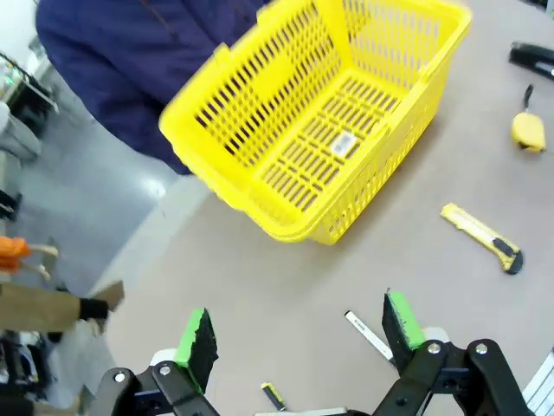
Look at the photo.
I want to know how far the spot at 484,39 is from the camera.
a) 0.10 m
b) 0.45 m
c) 0.22 m
d) 0.05 m
b
Seen from the camera, which is farther off, the spot at 372,152 or the spot at 30,167?
a) the spot at 30,167
b) the spot at 372,152
a
Can you tell me which is farther away, the spot at 124,279 or the spot at 190,291?
a) the spot at 190,291
b) the spot at 124,279
b
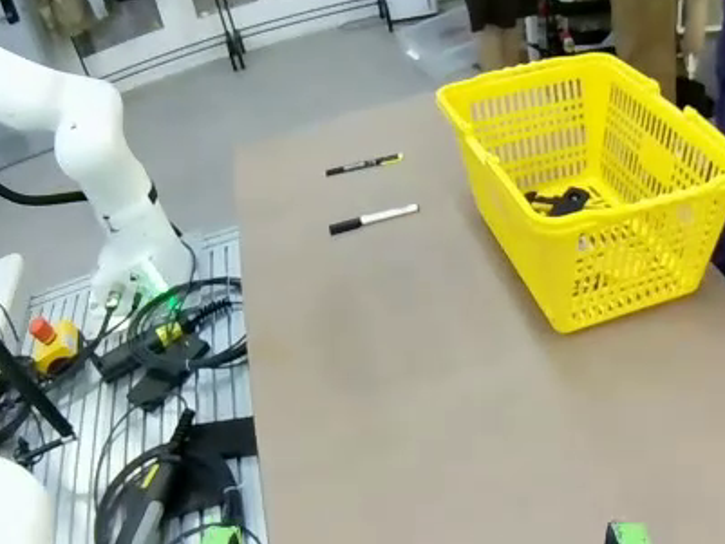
I want to know how far the spot at 425,411 is from the camera.
a) 0.68 m
b) 1.32 m
a
Seen from the camera, which is farther off, the spot at 715,461 or the spot at 165,65?
a) the spot at 715,461
b) the spot at 165,65
b
Can you tell me which is farther away, the spot at 279,297 or the spot at 252,172?
a) the spot at 252,172
b) the spot at 279,297
a
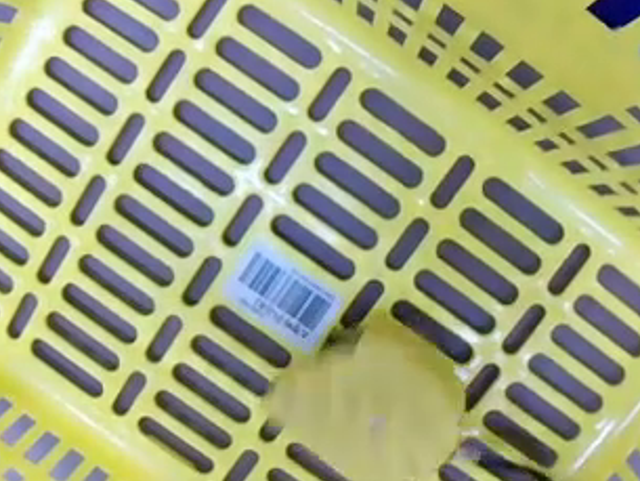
I want to know how far the spot at 592,332 is from the camera.
a) 0.27 m
b) 0.48 m
a
Seen from the camera, which is farther off, the spot at 590,145 or the spot at 437,360?
a) the spot at 590,145
b) the spot at 437,360
b
